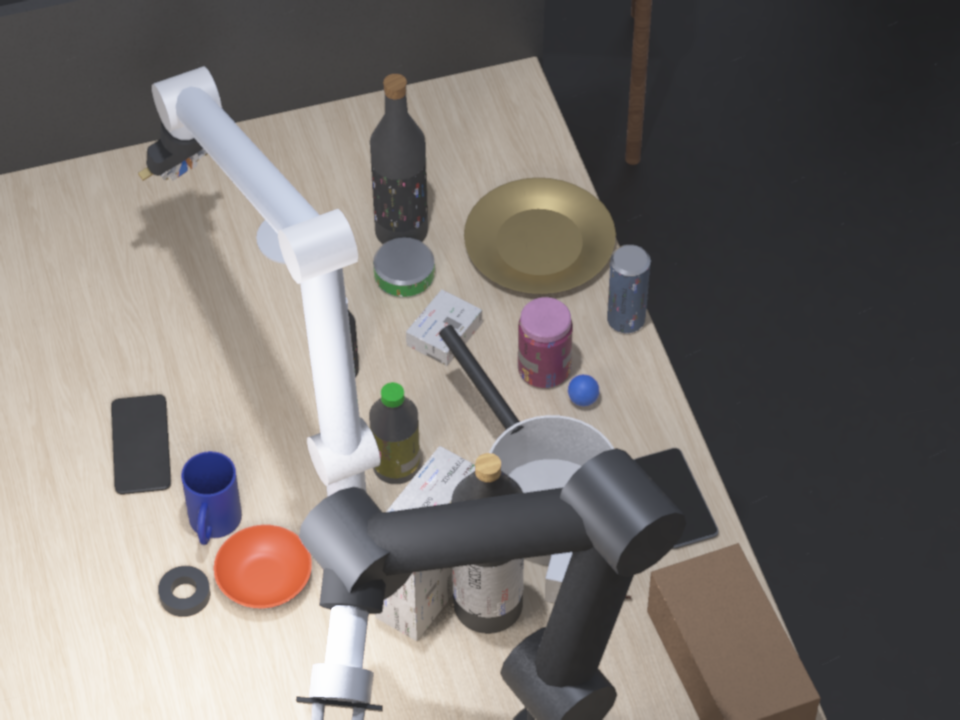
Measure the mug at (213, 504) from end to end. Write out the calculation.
Actual size: about 11.2 cm
Edge pixels: (204, 452), (219, 537)
Apparent size = sqrt((219 - 204)^2 + (537 - 452)^2) = 86 px
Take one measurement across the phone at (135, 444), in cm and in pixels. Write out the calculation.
Actual size: about 7.4 cm
Edge pixels: (113, 446), (168, 442)
Apparent size = sqrt((168 - 113)^2 + (446 - 442)^2) = 55 px
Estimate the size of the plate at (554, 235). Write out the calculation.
Actual size: about 21.0 cm
Edge pixels: (464, 235), (614, 235)
Apparent size = 614 - 464 = 150 px
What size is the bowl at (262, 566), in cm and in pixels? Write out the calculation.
Actual size: about 12.1 cm
Edge pixels: (214, 566), (310, 566)
Apparent size = 310 - 214 = 96 px
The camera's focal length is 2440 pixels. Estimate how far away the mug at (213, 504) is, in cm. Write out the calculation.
Distance from the camera = focal length * actual size / apparent size = 2440 * 11.2 / 86 = 317.8 cm
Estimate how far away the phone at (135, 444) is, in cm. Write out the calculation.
Distance from the camera = focal length * actual size / apparent size = 2440 * 7.4 / 55 = 328.3 cm
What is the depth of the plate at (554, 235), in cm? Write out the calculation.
Distance from the camera = focal length * actual size / apparent size = 2440 * 21.0 / 150 = 341.6 cm
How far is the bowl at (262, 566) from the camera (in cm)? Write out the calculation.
Distance from the camera = focal length * actual size / apparent size = 2440 * 12.1 / 96 = 307.5 cm
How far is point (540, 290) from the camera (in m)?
3.368
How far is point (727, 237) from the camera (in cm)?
444.7
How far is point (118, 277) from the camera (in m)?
3.408
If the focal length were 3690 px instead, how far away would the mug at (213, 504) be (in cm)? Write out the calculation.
Distance from the camera = focal length * actual size / apparent size = 3690 * 11.2 / 86 = 480.6 cm
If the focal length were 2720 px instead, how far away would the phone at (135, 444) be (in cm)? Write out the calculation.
Distance from the camera = focal length * actual size / apparent size = 2720 * 7.4 / 55 = 366.0 cm
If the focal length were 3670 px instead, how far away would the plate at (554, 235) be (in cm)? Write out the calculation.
Distance from the camera = focal length * actual size / apparent size = 3670 * 21.0 / 150 = 513.8 cm
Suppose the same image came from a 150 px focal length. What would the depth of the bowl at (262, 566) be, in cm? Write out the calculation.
Distance from the camera = focal length * actual size / apparent size = 150 * 12.1 / 96 = 18.9 cm
